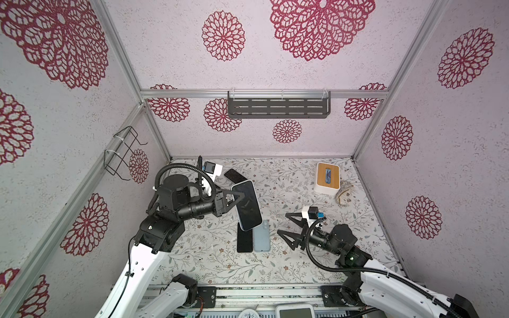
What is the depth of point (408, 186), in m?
0.87
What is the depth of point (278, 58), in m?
0.84
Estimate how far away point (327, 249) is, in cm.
63.5
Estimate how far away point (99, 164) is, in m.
0.70
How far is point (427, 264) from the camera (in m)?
0.77
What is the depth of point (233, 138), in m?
1.17
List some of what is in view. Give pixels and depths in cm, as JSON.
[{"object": "white wooden-top tissue box", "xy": [328, 175], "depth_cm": 110.5}]
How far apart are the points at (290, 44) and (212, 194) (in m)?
0.70
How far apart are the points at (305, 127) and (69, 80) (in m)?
1.00
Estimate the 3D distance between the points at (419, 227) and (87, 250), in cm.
125.9
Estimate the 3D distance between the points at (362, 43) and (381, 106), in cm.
33.9
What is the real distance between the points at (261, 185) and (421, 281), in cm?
80.7
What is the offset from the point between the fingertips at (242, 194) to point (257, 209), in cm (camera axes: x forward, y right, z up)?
2.9, 4.5, -5.0
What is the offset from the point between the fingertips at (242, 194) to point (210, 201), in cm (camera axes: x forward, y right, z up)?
-6.8, -8.1, -1.4
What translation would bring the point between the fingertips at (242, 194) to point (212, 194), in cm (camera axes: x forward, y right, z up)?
-8.1, -7.3, 0.5
